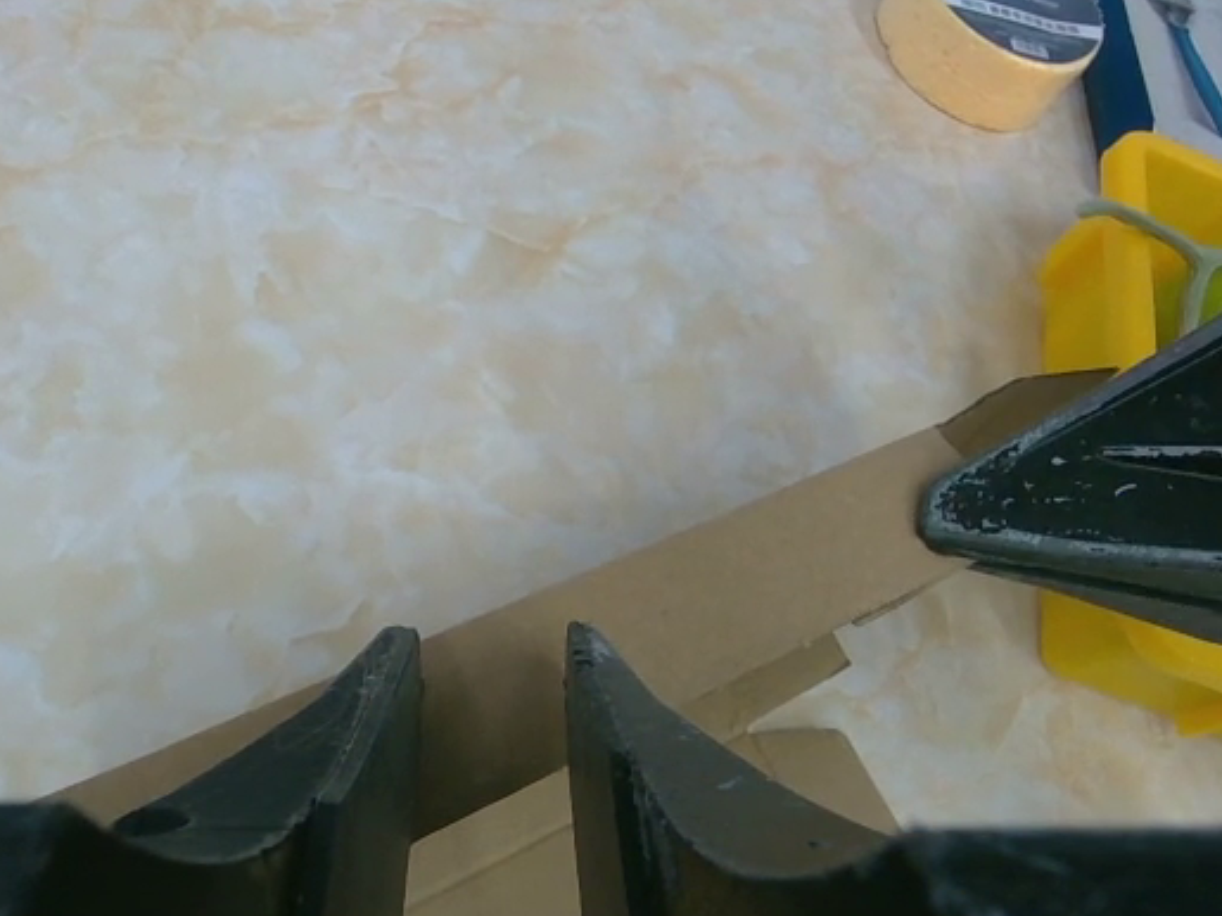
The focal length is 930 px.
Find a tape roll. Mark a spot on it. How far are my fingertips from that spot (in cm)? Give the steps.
Where the fingertips would meet: at (490, 650), depth ≈ 14.9 cm
Tape roll: at (985, 36), depth ≈ 43.4 cm
Ahead = object depth − fingertip depth = 43.4 − 14.9 = 28.5 cm
Right of the fingertips ≈ 23.7 cm
Down from the fingertips ≈ -25.3 cm
Distance = √(ahead² + right² + down²) = √(28.5² + 23.7² + (-25.3)²) = 44.9 cm
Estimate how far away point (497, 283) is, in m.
0.357
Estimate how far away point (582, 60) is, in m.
0.420
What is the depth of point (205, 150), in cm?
35.2
